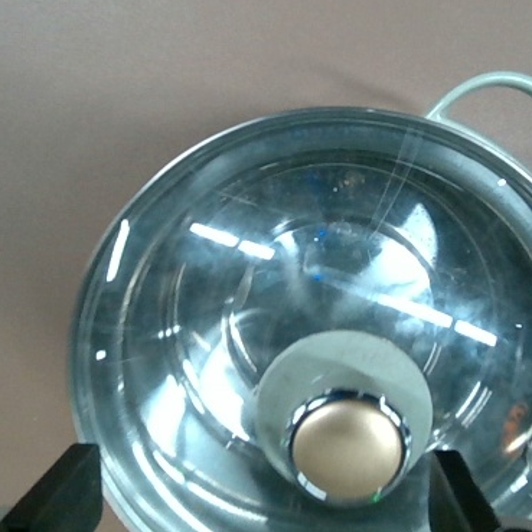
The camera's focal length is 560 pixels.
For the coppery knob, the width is 37 mm.
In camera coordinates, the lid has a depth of 332 mm.
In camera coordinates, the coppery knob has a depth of 187 mm.
